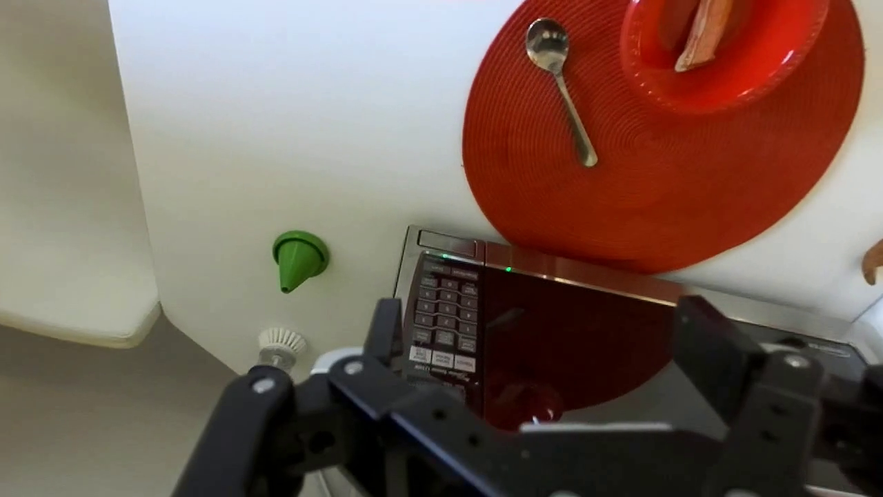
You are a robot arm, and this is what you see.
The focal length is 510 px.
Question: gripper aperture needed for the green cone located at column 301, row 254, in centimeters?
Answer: Roughly 6.0 cm.

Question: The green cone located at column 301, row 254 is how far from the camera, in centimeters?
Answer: Maybe 61.0 cm.

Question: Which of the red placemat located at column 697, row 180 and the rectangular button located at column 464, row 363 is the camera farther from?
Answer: The red placemat is further.

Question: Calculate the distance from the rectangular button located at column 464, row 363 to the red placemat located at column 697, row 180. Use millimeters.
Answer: Estimated: 312 mm.

